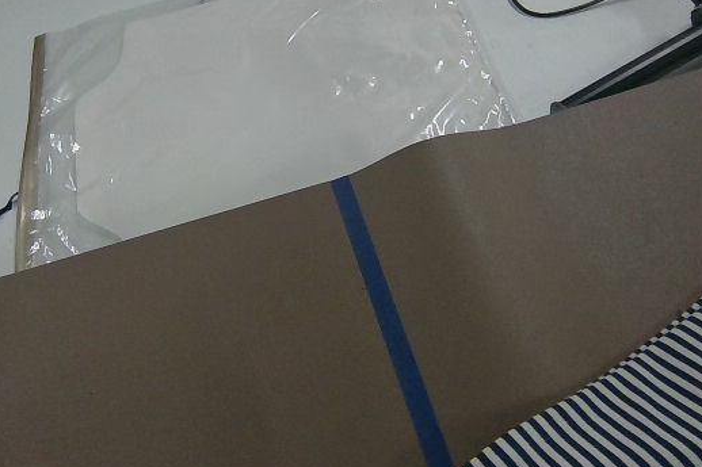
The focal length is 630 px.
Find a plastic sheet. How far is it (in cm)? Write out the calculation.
Pixel: (180, 110)
Edge pixels: (25, 154), (468, 25)
Size in pixels = sqrt((468 - 25)^2 + (154 - 25)^2) = 461 px
Physical size: about 37.5 cm
Depth = focal length * physical size / size in pixels = 630 * 37.5 / 461 = 51.2 cm
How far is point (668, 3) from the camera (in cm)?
50.1
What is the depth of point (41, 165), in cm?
49.8
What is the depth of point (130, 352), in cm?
30.1
